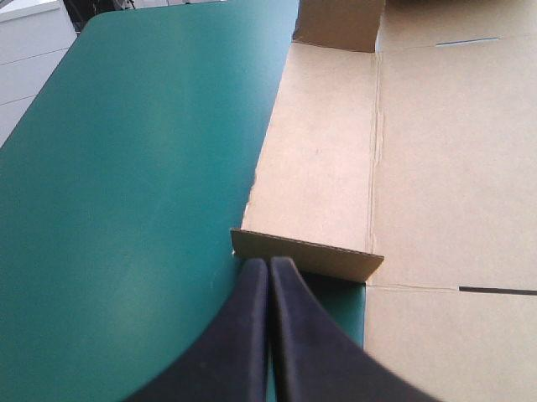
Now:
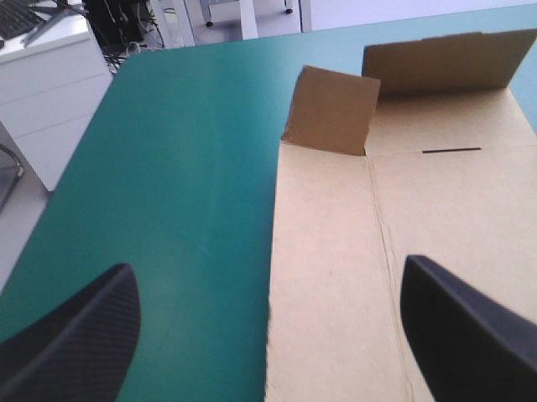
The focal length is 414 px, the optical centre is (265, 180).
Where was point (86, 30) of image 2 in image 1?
[56, 1]
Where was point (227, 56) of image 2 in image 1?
[202, 17]
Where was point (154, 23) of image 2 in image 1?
[131, 0]
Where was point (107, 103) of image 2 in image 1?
[71, 57]
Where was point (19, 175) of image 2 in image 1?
out of view
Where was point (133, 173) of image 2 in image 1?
[95, 126]
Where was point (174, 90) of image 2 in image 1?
[144, 46]
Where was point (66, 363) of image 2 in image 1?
on the gripper
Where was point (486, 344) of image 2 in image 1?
on the gripper
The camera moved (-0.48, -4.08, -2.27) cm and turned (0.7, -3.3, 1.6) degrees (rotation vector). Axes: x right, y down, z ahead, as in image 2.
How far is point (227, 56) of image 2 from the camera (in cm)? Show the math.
In image 1: (202, 17)
Lens distortion: small
With the camera's turn undone = (202, 17) rotated by (-0.7, 3.3, -1.6) degrees = (222, 25)
Parallax in y = 25 − 56 = -31 px
Pixels from centre = 25 − 180 = -155 px
Depth = (focal length × move down − pixels from centre × move ahead) ÷ parallax = (414 × (-4.08) − (-155) × (-2.27)) ÷ (-31) = (-1689.12 − 351.85) ÷ (-31) = -2040.97 ÷ (-31) = 65.8 cm
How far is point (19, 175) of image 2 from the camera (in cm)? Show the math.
In image 1: out of view, so can't triangulate
Depth by eye ≈ 188.4 cm
